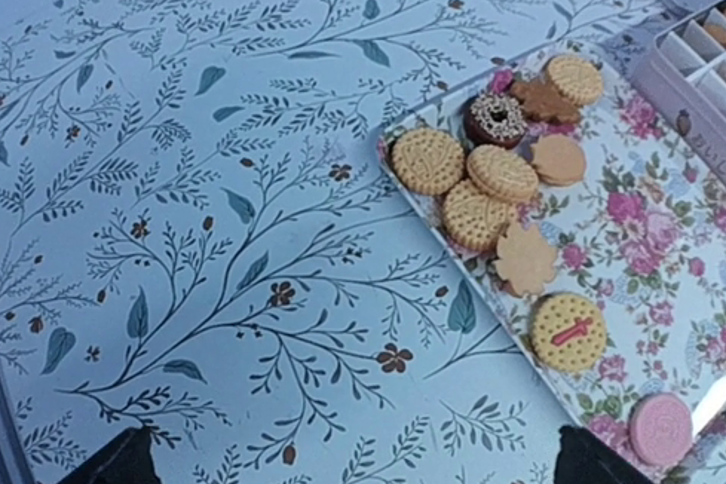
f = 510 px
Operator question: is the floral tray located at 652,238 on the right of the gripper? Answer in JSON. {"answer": true}
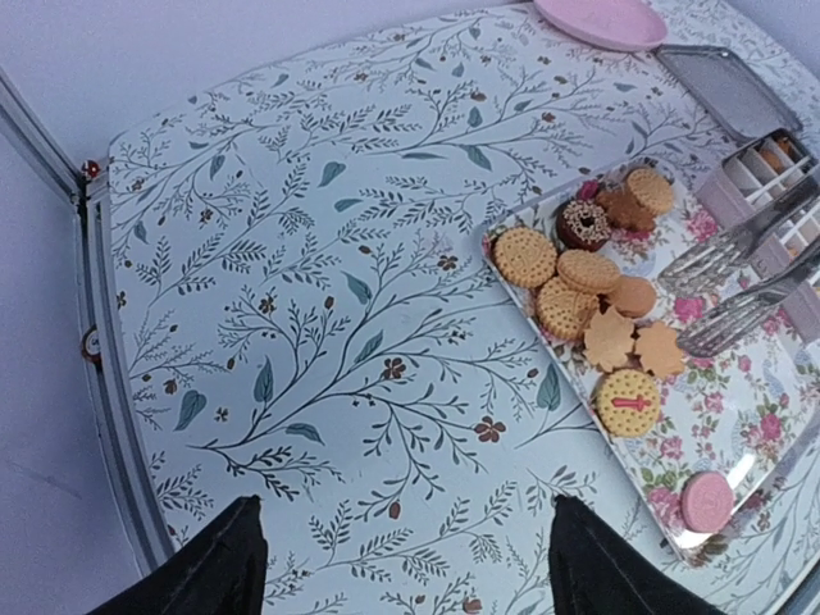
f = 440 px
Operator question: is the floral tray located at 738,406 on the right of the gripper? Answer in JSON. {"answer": true}
